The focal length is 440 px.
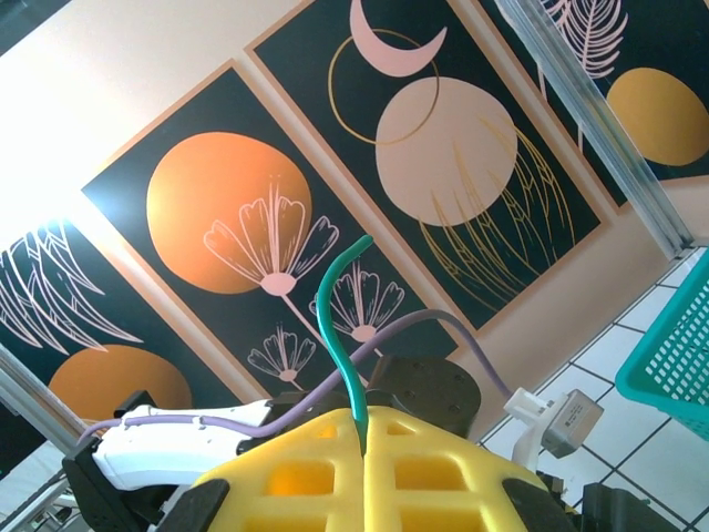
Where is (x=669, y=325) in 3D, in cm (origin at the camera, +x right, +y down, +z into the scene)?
(36.9, 6.4, 50.7)

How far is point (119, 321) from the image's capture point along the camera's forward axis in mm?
708

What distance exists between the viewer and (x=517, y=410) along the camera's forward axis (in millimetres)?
352

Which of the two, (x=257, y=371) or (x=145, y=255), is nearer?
(x=145, y=255)

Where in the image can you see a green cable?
(325,306)

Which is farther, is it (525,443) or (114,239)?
(114,239)

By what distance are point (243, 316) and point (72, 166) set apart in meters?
0.349

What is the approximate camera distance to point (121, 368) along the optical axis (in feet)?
2.357

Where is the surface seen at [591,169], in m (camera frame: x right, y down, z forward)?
(0.432, -0.185, 0.792)

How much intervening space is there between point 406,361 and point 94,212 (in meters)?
0.610

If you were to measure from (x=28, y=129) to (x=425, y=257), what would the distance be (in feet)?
2.153

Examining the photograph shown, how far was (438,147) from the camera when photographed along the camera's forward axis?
2.467ft

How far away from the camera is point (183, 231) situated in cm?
70.5

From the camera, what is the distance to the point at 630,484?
0.493m

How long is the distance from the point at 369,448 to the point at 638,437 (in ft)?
1.980

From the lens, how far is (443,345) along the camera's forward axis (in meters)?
0.787

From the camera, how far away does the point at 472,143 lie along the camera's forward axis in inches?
29.89

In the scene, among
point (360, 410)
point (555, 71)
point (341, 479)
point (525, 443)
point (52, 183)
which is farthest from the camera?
point (555, 71)
